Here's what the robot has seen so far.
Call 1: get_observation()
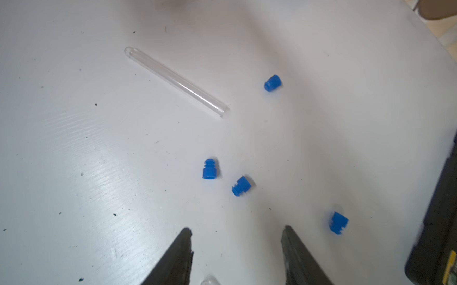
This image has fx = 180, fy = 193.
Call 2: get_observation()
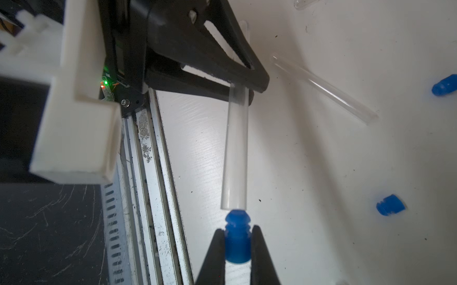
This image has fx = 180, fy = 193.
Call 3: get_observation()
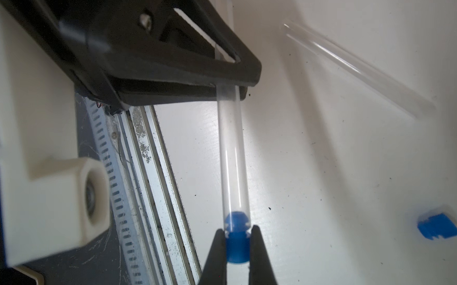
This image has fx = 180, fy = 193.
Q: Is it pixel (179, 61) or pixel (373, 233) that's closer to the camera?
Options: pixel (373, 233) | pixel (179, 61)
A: pixel (179, 61)
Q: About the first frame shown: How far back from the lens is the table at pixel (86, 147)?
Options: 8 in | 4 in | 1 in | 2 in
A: 8 in
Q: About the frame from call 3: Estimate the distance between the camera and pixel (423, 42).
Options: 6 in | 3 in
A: 6 in
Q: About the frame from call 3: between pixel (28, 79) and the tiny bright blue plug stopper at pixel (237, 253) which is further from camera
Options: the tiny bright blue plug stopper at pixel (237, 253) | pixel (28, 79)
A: the tiny bright blue plug stopper at pixel (237, 253)
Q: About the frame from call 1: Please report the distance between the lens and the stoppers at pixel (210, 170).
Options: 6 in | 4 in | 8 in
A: 8 in
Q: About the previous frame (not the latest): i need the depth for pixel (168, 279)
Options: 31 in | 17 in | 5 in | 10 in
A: 10 in
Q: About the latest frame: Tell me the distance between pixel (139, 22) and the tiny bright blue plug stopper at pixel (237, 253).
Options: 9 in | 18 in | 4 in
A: 4 in
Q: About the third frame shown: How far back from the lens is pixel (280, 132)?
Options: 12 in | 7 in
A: 7 in
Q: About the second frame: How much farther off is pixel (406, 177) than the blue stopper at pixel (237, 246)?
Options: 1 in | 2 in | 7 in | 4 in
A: 4 in
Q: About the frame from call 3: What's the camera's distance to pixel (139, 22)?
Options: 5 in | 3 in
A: 3 in
